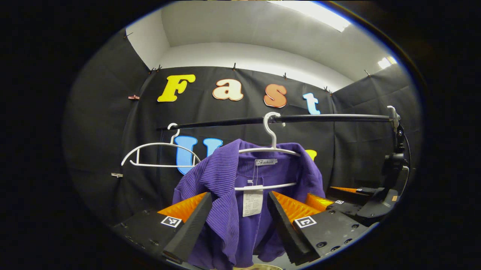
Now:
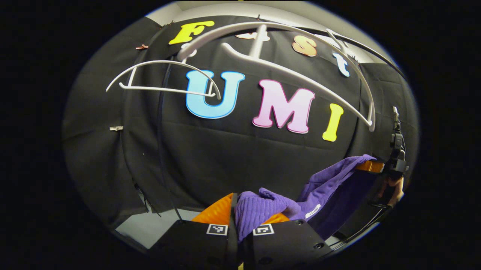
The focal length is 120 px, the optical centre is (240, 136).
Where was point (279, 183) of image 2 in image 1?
hidden
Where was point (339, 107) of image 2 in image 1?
[312, 151]
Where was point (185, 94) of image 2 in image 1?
[175, 157]
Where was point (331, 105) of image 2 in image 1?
[303, 151]
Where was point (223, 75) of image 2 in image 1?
[205, 141]
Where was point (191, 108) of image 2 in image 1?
[181, 169]
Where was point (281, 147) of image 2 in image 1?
hidden
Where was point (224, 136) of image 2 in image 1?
hidden
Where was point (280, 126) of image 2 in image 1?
hidden
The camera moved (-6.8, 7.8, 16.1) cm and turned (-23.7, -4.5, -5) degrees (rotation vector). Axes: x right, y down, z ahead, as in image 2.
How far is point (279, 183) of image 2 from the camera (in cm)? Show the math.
Match in image 1: hidden, so can't triangulate
Estimated depth ≈ 71.3 cm
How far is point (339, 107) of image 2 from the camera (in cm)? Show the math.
Match in image 1: (312, 151)
Lens distortion: too large to triangulate
Estimated depth ≈ 60.6 cm
